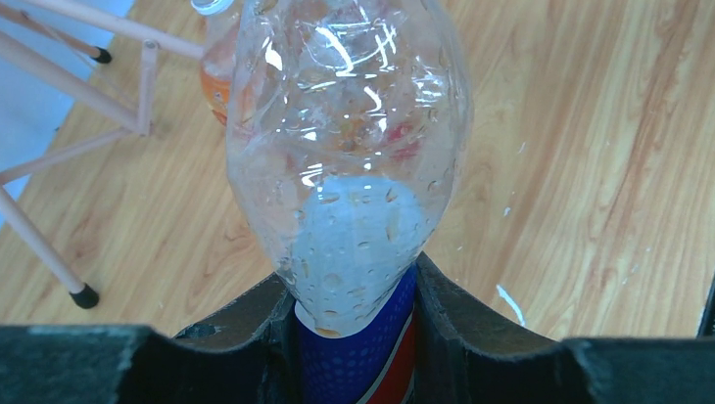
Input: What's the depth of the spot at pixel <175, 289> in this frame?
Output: 41.6 centimeters, roughly.
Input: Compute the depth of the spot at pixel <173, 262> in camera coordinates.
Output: It's 42.6 centimeters away.
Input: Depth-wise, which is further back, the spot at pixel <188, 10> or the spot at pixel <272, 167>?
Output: Probably the spot at pixel <188, 10>.
